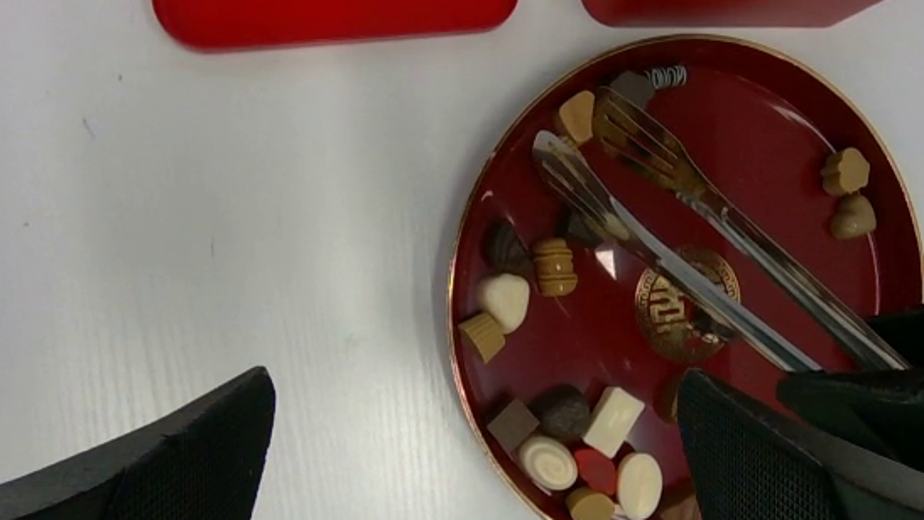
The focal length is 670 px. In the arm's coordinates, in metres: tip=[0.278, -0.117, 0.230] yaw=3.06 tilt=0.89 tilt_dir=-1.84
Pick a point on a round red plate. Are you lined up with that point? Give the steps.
Round red plate: at (776, 134)
Going straight down, the gripper lands at: (389, 337)
Offset right in the image ≈ 0.233 m
Offset up in the image ≈ 0.121 m
Image right, in the arm's axes = (cos(yaw), sin(yaw)) = (cos(3.06), sin(3.06)) = (-0.997, 0.082)
Image up, in the arm's axes = (-sin(yaw), cos(yaw)) = (-0.082, -0.997)
Move = offset right * image right + offset up * image up = 0.233 * (-0.997, 0.082) + 0.121 * (-0.082, -0.997) = (-0.242, -0.102) m
New position = tip + move = (0.278, -0.117) + (-0.242, -0.102) = (0.036, -0.219) m
Length of the move = sqrt((-0.242)^2 + (-0.102)^2) = 0.263 m
Lined up (within 0.02 m)? 0.263 >= 0.02, so no
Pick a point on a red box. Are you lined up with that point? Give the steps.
Red box: at (742, 4)
Going straight down, the gripper lands at: (389, 337)
Offset right in the image ≈ 0.185 m
Offset up in the image ≈ 0.180 m
Image right, in the arm's axes = (cos(yaw), sin(yaw)) = (cos(3.06), sin(3.06)) = (-0.997, 0.082)
Image up, in the arm's axes = (-sin(yaw), cos(yaw)) = (-0.082, -0.997)
Move = offset right * image right + offset up * image up = 0.185 * (-0.997, 0.082) + 0.180 * (-0.082, -0.997) = (-0.199, -0.164) m
New position = tip + move = (0.278, -0.117) + (-0.199, -0.164) = (0.079, -0.281) m
Length of the move = sqrt((-0.199)^2 + (-0.164)^2) = 0.258 m
Lined up (within 0.02 m)? 0.258 >= 0.02, so no
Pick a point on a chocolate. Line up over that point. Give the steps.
Chocolate: at (615, 421)
Going straight down, the gripper lands at: (389, 337)
Offset right in the image ≈ 0.123 m
Offset up in the image ≈ -0.048 m
Image right, in the arm's axes = (cos(yaw), sin(yaw)) = (cos(3.06), sin(3.06)) = (-0.997, 0.082)
Image up, in the arm's axes = (-sin(yaw), cos(yaw)) = (-0.082, -0.997)
Move = offset right * image right + offset up * image up = 0.123 * (-0.997, 0.082) + (-0.048) * (-0.082, -0.997) = (-0.119, 0.058) m
New position = tip + move = (0.278, -0.117) + (-0.119, 0.058) = (0.159, -0.059) m
Length of the move = sqrt((-0.119)^2 + 0.058^2) = 0.132 m
Lined up before moving (within 0.02 m)? 0.132 >= 0.02, so no
